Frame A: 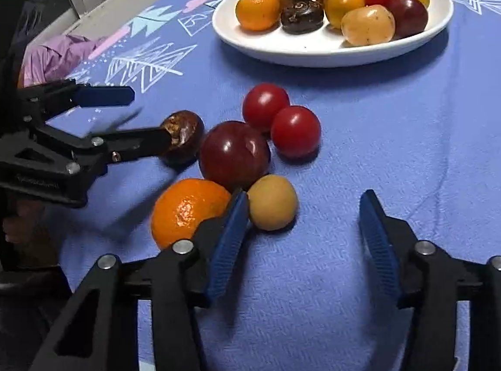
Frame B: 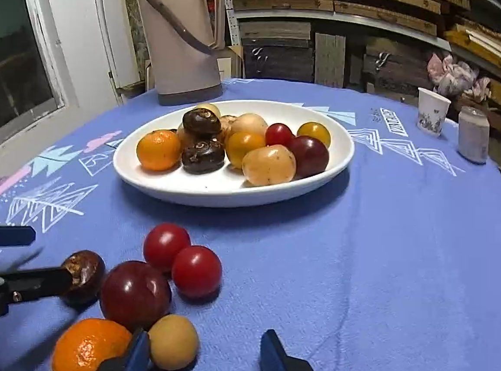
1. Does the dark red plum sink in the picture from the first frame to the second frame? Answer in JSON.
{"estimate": "yes"}
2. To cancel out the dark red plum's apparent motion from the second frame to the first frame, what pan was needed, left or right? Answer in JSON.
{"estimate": "right"}
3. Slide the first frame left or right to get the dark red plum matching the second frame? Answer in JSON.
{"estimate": "left"}
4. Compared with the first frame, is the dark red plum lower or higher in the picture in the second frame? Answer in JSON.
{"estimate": "lower"}
